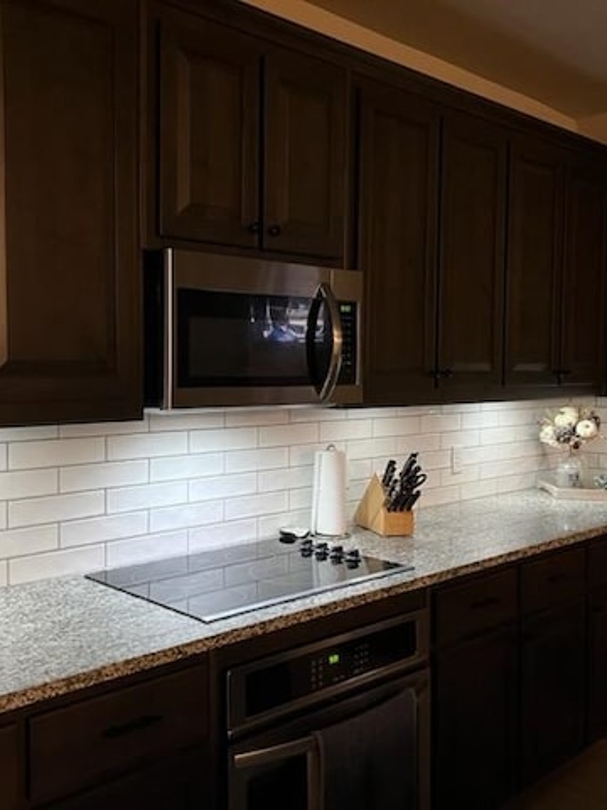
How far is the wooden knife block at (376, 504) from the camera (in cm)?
273.0
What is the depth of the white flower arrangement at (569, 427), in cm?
359.4
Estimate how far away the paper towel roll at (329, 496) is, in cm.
264.5
